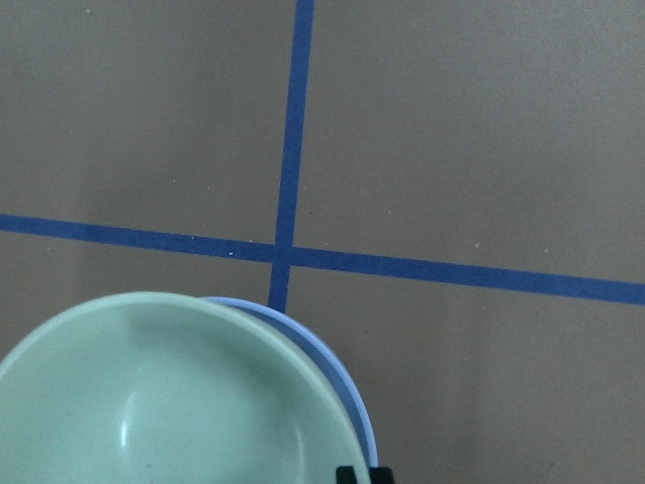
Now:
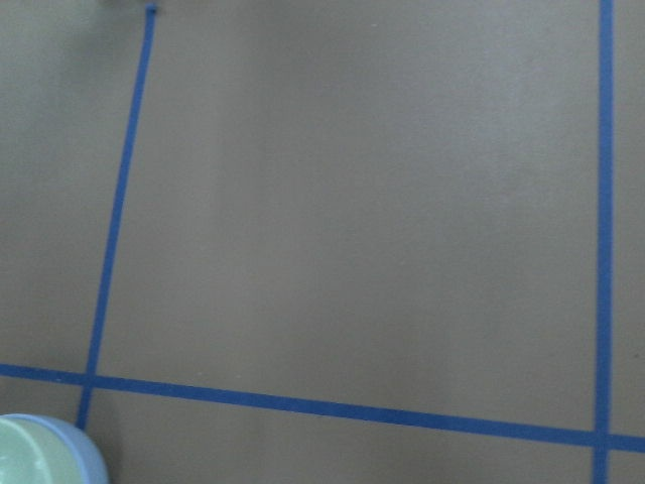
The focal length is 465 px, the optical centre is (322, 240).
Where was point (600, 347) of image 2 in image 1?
out of view
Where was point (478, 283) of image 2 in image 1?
out of view
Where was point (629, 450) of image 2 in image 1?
out of view
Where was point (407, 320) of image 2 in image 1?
out of view
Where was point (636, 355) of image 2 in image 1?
out of view
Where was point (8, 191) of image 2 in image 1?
out of view
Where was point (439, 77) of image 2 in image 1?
out of view
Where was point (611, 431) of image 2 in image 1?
out of view
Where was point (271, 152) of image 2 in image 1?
out of view
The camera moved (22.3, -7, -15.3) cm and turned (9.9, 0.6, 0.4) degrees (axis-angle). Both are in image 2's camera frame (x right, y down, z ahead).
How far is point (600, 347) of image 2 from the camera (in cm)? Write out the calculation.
In image 1: out of view, so can't triangulate
Depth ≈ 33.2 cm
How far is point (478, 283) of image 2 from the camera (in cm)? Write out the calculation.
In image 1: out of view, so can't triangulate
Depth ≈ 35.1 cm
